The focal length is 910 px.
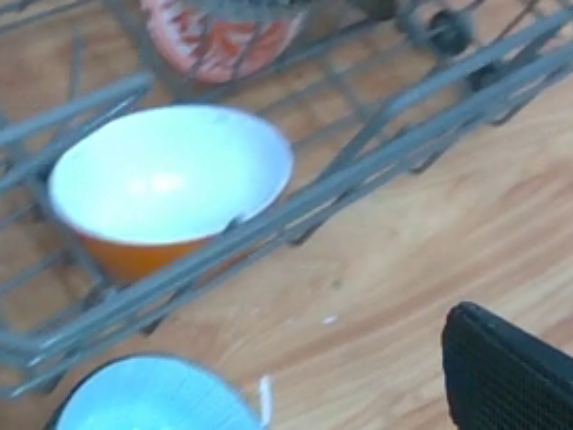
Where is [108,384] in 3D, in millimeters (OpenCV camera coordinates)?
(-78, 74, 390)

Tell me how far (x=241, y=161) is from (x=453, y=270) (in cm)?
20.0

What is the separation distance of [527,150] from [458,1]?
0.143 metres

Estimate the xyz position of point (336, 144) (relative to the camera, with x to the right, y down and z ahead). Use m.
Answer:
(0.031, -0.047, 0.617)

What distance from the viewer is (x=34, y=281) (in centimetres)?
48.0

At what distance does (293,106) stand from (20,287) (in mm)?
234

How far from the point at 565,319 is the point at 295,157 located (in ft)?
0.678

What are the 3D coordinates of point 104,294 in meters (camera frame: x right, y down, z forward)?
(-0.094, 0.040, 0.456)

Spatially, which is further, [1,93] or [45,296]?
[1,93]

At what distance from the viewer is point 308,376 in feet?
1.713

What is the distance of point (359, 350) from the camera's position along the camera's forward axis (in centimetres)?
54.3

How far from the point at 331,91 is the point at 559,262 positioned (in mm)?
193

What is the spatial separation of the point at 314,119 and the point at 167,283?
0.985 feet

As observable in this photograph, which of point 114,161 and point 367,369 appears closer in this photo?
point 114,161

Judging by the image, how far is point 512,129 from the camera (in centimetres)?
69.6

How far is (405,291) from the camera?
1.902ft

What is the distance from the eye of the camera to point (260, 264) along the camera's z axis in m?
0.545

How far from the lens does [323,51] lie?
0.653 m

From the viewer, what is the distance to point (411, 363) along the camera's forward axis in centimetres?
55.5

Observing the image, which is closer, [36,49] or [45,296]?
[45,296]

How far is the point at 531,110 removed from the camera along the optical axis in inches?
28.08
